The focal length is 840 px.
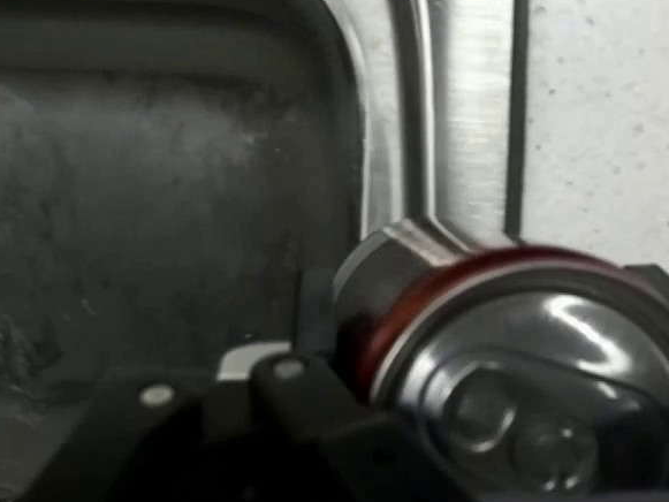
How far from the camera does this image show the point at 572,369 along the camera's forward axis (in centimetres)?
13.8

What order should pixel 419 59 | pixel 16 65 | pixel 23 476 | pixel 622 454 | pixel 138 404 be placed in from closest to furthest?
pixel 138 404, pixel 622 454, pixel 419 59, pixel 16 65, pixel 23 476

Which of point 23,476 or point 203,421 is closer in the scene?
point 203,421

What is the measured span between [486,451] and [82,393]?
312 millimetres

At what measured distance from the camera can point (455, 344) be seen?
5.44 inches

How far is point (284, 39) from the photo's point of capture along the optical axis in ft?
1.18

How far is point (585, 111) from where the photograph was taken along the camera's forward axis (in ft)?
0.86

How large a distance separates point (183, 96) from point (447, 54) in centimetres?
16.4

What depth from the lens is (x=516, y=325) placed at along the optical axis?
0.14m

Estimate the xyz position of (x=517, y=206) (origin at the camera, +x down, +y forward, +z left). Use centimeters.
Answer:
(-1.4, 26.6, -5.8)

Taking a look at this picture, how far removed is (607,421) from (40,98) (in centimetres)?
32.0

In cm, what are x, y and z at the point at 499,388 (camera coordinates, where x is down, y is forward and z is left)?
(2.2, 13.8, -2.7)

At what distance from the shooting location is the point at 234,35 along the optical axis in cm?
36.0

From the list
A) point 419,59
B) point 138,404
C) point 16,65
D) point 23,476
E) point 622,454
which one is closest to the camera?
point 138,404

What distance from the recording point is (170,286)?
0.40 meters

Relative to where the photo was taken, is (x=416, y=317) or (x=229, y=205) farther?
(x=229, y=205)

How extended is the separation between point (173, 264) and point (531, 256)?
0.28 m

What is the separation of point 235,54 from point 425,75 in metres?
0.14

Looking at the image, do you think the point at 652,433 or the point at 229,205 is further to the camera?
the point at 229,205

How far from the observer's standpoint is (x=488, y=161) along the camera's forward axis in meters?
0.26

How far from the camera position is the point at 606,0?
258 millimetres

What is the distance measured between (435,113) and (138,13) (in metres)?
0.16

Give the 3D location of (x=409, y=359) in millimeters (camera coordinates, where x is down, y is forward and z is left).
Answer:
(18, 138, -12)
